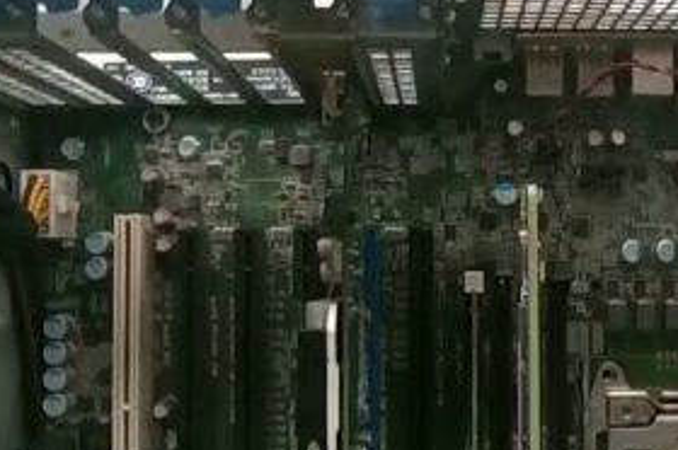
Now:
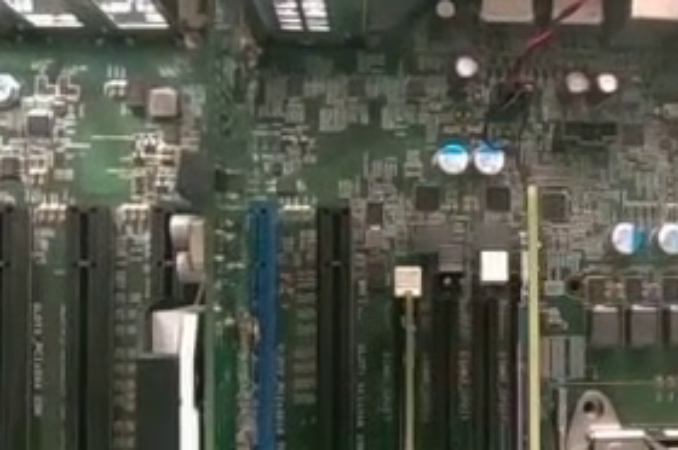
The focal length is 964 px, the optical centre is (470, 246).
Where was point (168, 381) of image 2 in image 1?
[320, 347]
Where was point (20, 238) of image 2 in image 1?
[202, 251]
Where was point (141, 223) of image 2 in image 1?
[285, 241]
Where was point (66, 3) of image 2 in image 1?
[232, 85]
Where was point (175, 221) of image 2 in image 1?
[321, 242]
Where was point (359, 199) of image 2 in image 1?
[439, 222]
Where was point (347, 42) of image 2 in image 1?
[430, 110]
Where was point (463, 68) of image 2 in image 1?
[513, 129]
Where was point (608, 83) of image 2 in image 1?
[619, 138]
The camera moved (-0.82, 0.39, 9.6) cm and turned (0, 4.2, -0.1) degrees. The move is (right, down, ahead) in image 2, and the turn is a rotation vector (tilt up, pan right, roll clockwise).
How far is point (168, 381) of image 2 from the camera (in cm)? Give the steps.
In image 1: (320, 347)
Lens distortion: small
Without the rotation = (320, 347) rotated by (0, -4.2, 0.1) degrees = (246, 348)
Shift in x = 246 - 168 = 78 px
Pixels from centre = 246 - 470 = -224 px
Depth = (focal length * move right - pixels from centre * move ahead) / shift = (964 * (-0.82) - (-224) * 9.6) / 78 = (-790.48 - (-2150.4)) / 78 = 1359.92 / 78 = 17.4 cm
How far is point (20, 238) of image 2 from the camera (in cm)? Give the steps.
In image 1: (202, 251)
Lens distortion: small
Without the rotation = (202, 251) rotated by (0, -4.2, 0.1) degrees = (124, 251)
Shift in x = 124 - 20 = 104 px
Pixels from centre = 124 - 470 = -346 px
Depth = (focal length * move right - pixels from centre * move ahead) / shift = (964 * (-0.82) - (-346) * 9.6) / 104 = (-790.48 - (-3321.6)) / 104 = 2531.12 / 104 = 24.3 cm
